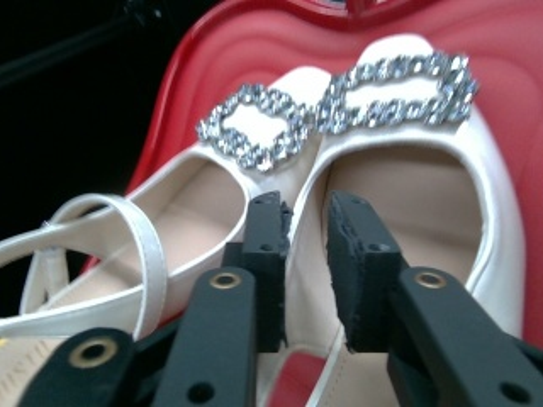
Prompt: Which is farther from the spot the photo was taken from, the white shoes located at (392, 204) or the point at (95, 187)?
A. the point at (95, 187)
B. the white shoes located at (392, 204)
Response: A

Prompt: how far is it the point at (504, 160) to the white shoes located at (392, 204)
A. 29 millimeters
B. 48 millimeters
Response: B

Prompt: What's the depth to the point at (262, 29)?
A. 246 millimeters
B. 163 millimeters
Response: A

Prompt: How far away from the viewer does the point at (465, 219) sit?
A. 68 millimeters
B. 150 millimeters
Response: B

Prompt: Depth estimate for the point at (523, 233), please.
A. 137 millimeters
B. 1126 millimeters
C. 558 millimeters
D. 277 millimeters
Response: A

